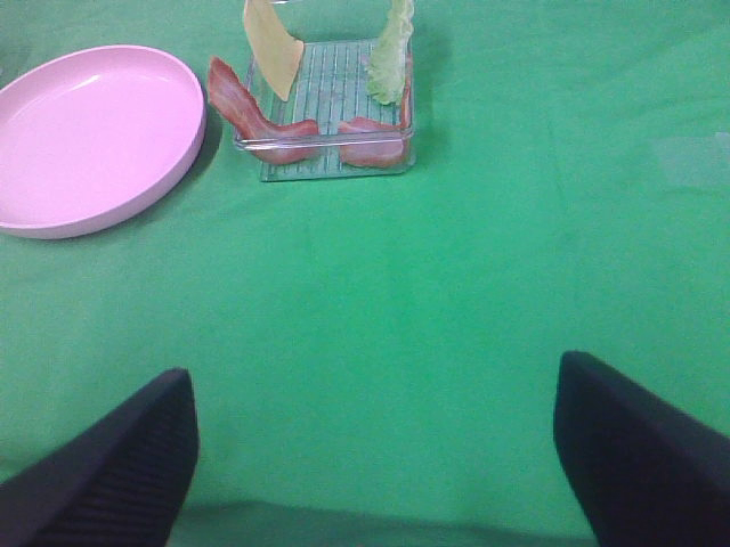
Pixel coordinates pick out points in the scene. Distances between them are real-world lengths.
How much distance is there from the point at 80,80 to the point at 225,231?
23.8 cm

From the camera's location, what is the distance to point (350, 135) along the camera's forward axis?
0.41 metres

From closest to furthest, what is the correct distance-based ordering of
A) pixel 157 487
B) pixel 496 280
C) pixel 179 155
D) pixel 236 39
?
pixel 157 487, pixel 496 280, pixel 179 155, pixel 236 39

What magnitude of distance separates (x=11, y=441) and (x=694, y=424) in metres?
0.38

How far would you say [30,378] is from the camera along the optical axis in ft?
1.22

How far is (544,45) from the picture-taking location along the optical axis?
0.50 m

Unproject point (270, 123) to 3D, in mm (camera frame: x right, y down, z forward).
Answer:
(-75, -103, 459)

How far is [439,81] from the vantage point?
490 mm

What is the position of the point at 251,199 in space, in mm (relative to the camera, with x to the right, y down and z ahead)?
(-87, -40, 437)

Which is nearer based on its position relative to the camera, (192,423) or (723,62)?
(192,423)

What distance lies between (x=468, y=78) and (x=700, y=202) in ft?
0.67

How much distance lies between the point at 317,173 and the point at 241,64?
0.546ft

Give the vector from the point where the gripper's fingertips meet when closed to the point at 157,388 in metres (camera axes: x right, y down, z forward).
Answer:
(-0.039, -0.006, -0.014)

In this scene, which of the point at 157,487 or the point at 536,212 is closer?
the point at 157,487

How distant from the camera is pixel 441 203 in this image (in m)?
0.41

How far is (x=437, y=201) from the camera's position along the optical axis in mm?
416

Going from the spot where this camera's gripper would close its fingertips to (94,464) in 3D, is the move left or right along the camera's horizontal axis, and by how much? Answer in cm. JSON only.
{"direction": "left", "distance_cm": 3.9}

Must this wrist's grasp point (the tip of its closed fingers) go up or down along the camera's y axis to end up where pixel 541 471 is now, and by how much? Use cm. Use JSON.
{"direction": "down", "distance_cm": 8.6}

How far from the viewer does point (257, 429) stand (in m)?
0.34

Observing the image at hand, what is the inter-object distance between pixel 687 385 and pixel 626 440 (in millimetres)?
273

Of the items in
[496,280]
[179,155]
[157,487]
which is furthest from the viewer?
[179,155]

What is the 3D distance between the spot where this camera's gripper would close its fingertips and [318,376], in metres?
0.24

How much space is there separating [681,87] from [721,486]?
464 mm

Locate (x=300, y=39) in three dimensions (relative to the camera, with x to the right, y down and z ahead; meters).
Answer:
(-0.061, -0.204, 0.548)

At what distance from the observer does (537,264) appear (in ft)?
1.24

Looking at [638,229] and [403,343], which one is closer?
[403,343]

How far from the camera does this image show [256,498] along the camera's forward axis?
0.32 m
